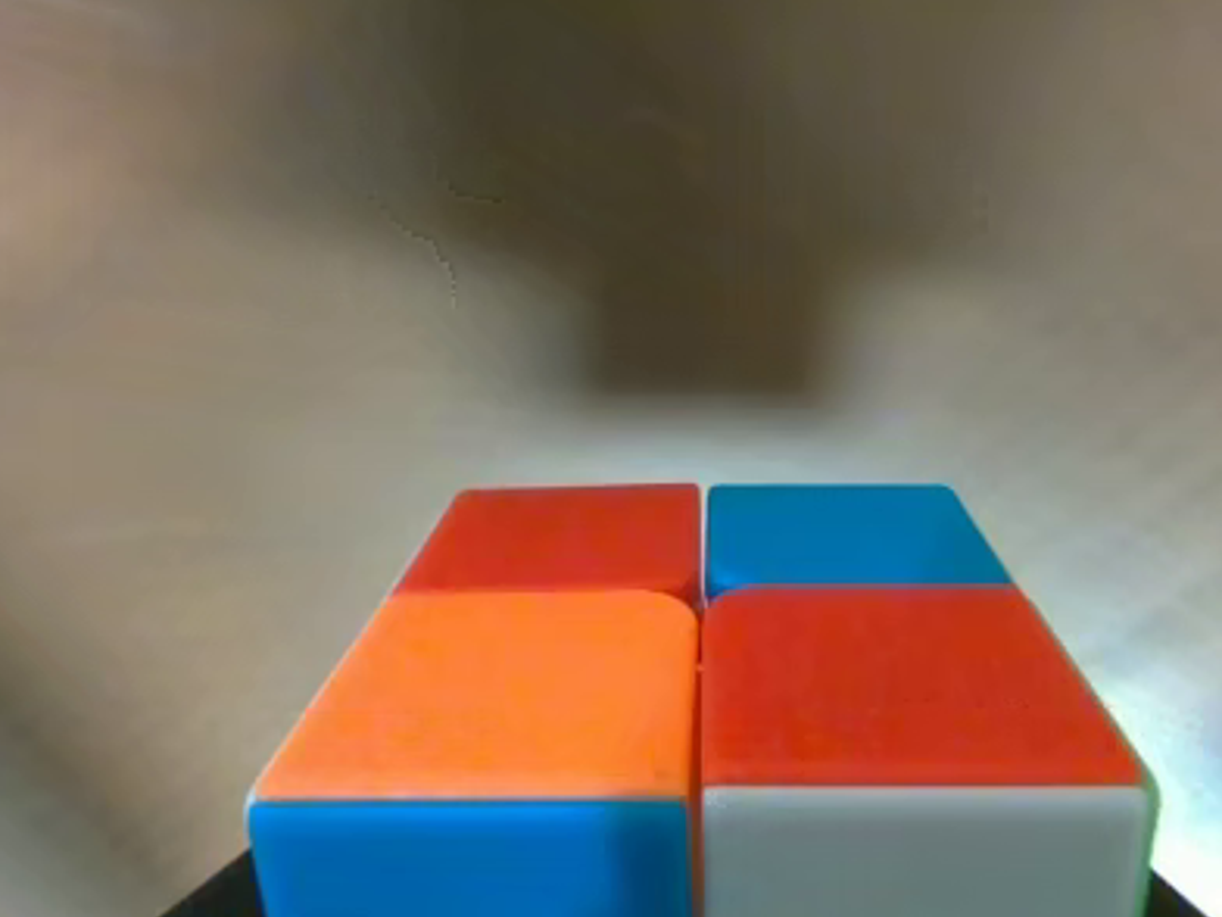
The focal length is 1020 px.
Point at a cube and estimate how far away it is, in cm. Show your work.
Pixel: (930, 793)
Endpoints: (702, 809), (1154, 809)
Apparent size = 1154 - 702 = 452 px
Physical size ≈ 2.6 cm
Depth = focal length · physical size / apparent size = 1020 · 2.6 / 452 = 5.9 cm
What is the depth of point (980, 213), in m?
0.156
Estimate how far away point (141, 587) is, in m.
0.180
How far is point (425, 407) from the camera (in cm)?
16.9
